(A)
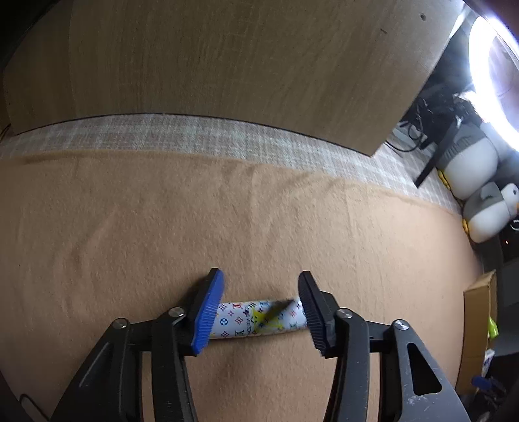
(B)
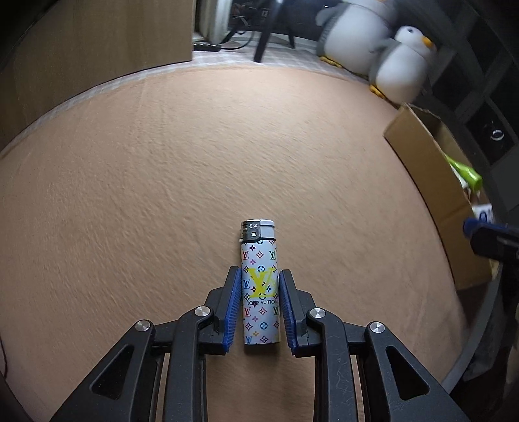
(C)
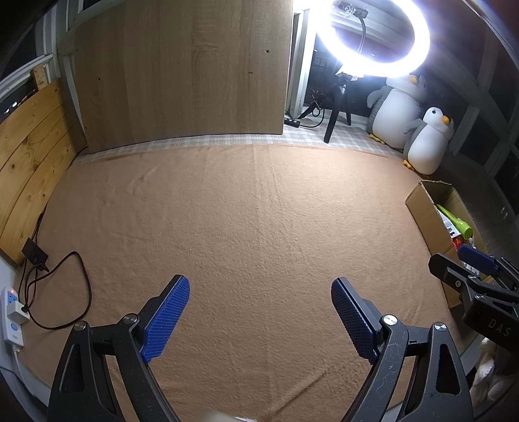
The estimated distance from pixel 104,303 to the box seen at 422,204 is 56.6 cm.
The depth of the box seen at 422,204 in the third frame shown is 29.7 cm.
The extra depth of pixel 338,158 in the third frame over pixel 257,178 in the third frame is 6.3 cm.
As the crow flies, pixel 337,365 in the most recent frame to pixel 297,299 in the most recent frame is 10.4 cm.
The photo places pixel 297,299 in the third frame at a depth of 23.3 cm.
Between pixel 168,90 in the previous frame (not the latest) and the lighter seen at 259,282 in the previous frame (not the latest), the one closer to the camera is the lighter seen at 259,282 in the previous frame (not the latest).
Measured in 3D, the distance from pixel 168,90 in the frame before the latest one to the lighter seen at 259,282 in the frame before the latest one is 25.0 cm.
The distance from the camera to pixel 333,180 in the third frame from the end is 18.7 cm.
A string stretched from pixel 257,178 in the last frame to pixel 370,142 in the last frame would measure 39.3 cm.
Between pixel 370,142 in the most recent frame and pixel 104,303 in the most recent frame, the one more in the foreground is pixel 104,303 in the most recent frame.
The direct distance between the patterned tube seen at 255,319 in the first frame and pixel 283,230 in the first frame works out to 6.9 cm.
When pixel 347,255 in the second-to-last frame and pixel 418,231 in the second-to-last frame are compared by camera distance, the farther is pixel 418,231 in the second-to-last frame.
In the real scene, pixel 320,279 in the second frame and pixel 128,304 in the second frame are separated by 13.6 cm, point to point.
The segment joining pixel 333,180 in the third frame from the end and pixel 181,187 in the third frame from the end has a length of 14.1 cm.
